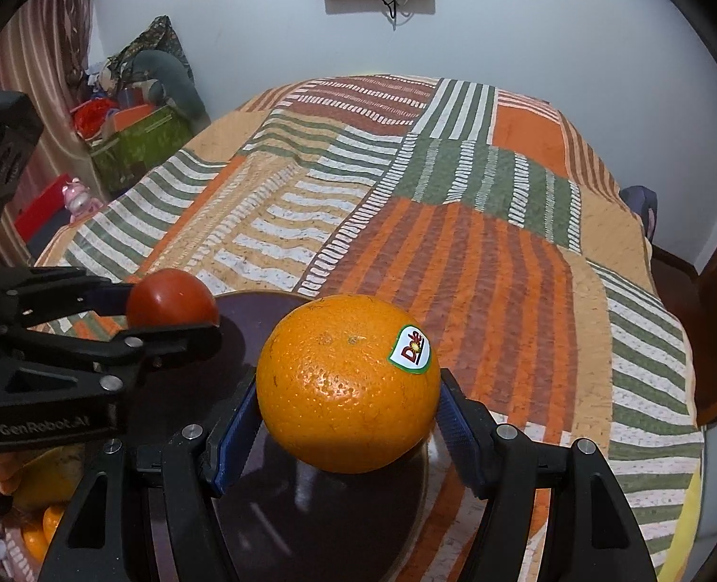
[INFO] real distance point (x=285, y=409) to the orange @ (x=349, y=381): 21 mm
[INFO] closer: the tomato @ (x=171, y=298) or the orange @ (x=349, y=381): the orange
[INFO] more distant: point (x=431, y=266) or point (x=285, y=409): point (x=431, y=266)
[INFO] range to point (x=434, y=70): 859 mm
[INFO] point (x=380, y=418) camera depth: 74 mm
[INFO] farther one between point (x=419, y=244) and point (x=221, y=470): point (x=419, y=244)
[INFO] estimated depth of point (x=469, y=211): 240 mm
